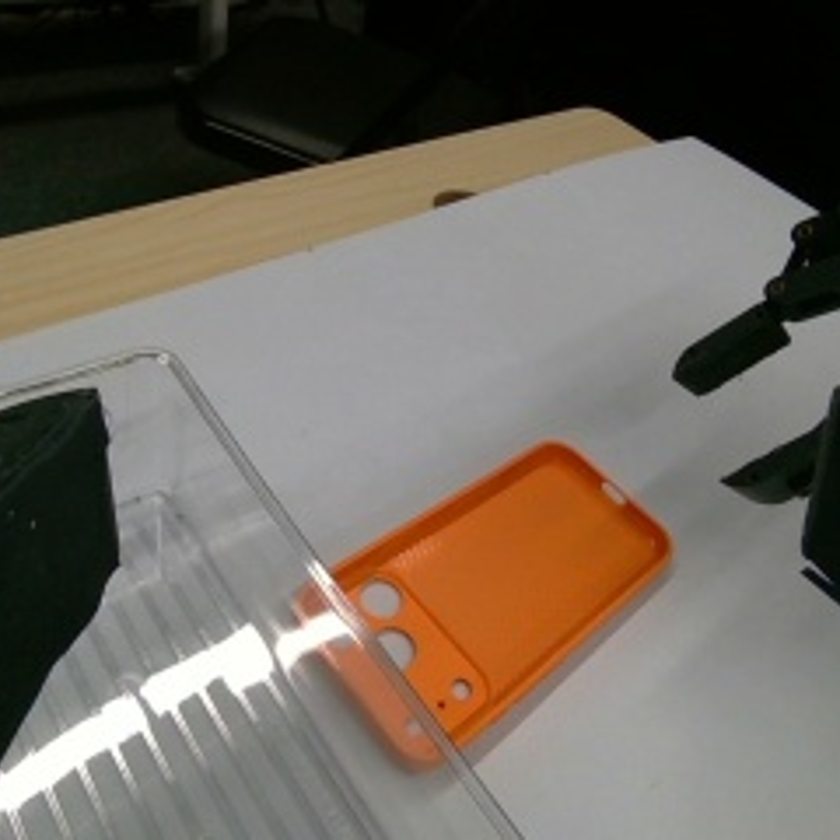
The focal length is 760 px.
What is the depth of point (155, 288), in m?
0.400
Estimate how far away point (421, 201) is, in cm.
52.0
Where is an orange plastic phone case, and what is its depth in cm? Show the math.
Pixel: (481, 589)
Endpoints: (451, 497), (569, 649)
Span in the image = sqrt((569 - 451)^2 + (649 - 497)^2) = 192 px
Real span ≈ 7.4 cm
Depth = focal length * real span / span in the image = 760 * 7.4 / 192 = 29.3 cm
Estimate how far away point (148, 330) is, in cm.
35.3
